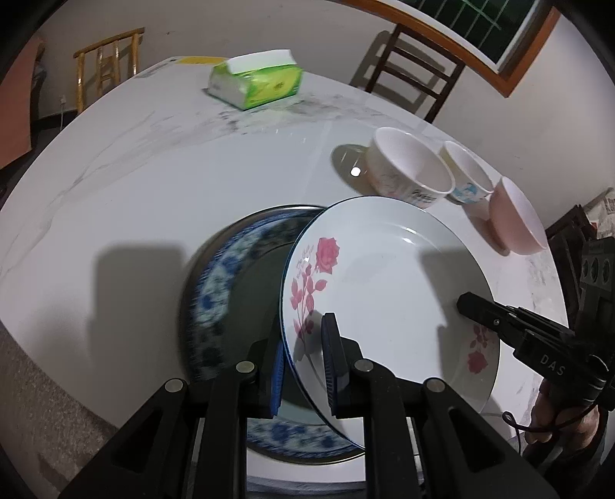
Tell me the depth offset from the white marble table @ (154, 173) to the dark wooden chair @ (411, 80).
A: 24.2 centimetres
B: 50.4 centimetres
Answer:
B
Say the depth of the point at (284, 241).
A: 9.0 centimetres
B: 4.3 centimetres
C: 18.9 centimetres
Answer:
C
farther from camera: the point at (358, 243) than the green tissue pack @ (258, 83)?
A: Yes
B: No
Answer:
B
which one is more distant the point at (449, 141) or the blue-patterned plate @ (215, 291)
A: the blue-patterned plate @ (215, 291)
B: the point at (449, 141)
Answer:
B
how far is the blue-patterned plate @ (215, 291) from the white marble table @ (154, 173) in real life
A: 16.5 centimetres
B: 34.6 centimetres
Answer:
A
How distant is the dark wooden chair @ (411, 80) from the green tissue pack @ (258, 83)?
A: 318.0 centimetres
B: 85.0 centimetres
C: 615.0 centimetres
D: 164.4 centimetres
Answer:
B
Tell me the distance between the point at (358, 243) and the point at (289, 450).
A: 14.8 centimetres
B: 29.0 centimetres
Answer:
A
The point at (494, 306) — depth?
A: 13.1 centimetres
B: 62.3 centimetres
C: 28.5 centimetres
D: 136.0 centimetres
Answer:
A
